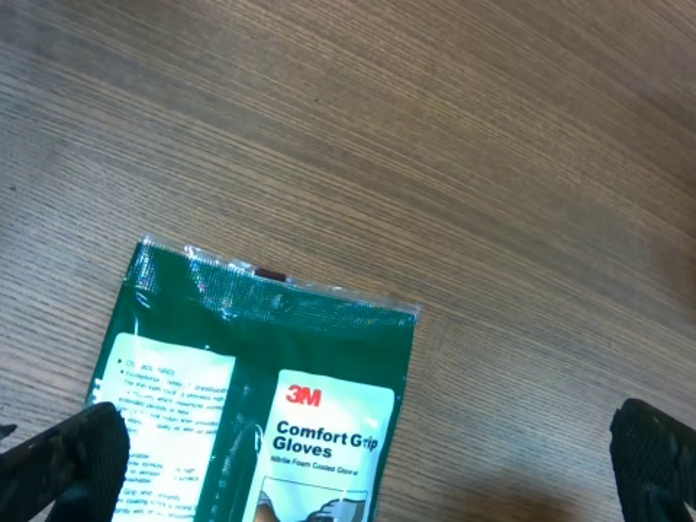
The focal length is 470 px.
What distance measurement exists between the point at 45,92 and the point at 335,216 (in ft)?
0.46

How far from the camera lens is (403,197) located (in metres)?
0.25

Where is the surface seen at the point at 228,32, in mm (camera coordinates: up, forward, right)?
(115, 238, -60)

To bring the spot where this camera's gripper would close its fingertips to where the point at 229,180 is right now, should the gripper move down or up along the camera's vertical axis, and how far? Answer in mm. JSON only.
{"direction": "up", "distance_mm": 73}

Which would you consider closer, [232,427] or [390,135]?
[232,427]

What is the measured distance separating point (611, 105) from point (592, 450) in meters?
0.22

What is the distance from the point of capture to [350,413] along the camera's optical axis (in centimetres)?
22.1

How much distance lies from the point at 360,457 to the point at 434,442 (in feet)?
0.15

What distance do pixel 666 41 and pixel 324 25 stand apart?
0.811ft

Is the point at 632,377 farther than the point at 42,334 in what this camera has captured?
Yes

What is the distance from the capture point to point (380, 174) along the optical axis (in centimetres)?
25.2

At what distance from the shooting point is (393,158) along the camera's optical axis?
0.26m

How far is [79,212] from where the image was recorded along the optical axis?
0.697 feet

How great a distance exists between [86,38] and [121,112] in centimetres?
3.7

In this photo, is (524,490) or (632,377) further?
(632,377)

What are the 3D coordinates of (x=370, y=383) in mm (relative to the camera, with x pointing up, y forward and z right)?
(-60, 230, 11)

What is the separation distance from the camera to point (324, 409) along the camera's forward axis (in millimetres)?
217

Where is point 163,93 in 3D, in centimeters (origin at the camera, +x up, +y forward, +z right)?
(7.9, 22.7, -8.7)

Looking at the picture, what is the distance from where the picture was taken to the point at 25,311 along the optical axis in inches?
8.00

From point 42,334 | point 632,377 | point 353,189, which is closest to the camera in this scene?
point 42,334

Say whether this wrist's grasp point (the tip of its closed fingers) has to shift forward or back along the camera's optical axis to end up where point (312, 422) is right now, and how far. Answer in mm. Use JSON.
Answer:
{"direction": "forward", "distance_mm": 119}

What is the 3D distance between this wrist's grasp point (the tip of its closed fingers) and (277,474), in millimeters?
134

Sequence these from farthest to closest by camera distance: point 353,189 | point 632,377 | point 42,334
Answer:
point 632,377
point 353,189
point 42,334

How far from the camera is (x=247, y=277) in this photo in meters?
0.23

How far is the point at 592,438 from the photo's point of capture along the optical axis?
27.0cm

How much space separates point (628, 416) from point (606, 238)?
0.768 feet

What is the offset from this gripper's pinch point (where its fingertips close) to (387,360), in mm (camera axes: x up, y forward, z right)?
(-16, 142, 16)
